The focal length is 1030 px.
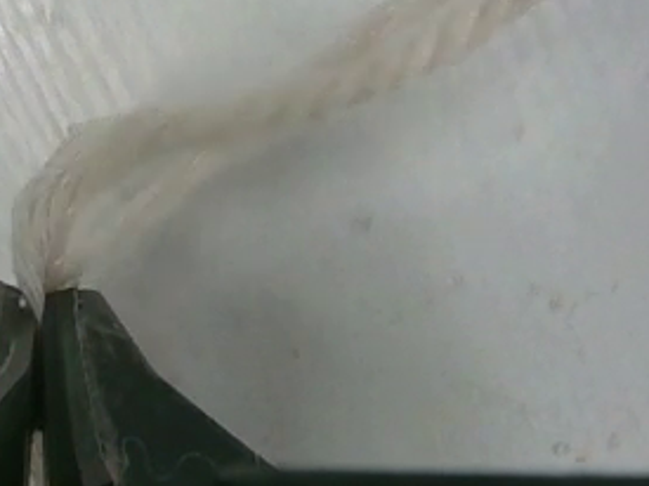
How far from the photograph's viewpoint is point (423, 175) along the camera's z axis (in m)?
0.174

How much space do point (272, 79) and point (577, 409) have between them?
2.87 inches

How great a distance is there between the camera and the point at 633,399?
183 mm

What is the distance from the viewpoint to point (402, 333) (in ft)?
0.591

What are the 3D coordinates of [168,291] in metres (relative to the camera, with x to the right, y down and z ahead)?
(-0.027, 0.008, 0.178)

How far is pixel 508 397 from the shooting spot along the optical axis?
0.183m

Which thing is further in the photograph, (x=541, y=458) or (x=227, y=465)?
(x=541, y=458)

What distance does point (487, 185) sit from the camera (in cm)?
17.5

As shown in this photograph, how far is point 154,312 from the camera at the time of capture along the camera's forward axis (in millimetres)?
178

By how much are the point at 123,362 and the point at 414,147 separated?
0.080m

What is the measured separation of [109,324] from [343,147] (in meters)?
0.066

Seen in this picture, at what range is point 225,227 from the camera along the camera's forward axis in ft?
0.576

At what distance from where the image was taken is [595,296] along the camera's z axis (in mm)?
179

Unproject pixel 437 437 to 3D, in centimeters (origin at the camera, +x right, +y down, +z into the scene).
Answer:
(1.8, 3.2, 18.4)

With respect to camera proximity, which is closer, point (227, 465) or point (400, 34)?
point (227, 465)

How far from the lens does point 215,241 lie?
0.176 metres

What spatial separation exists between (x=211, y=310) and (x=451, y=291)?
3.9cm

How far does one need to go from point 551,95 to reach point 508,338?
0.040 m

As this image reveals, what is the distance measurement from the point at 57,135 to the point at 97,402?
0.087 metres

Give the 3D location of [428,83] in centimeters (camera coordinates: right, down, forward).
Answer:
(1.6, -2.5, 17.1)
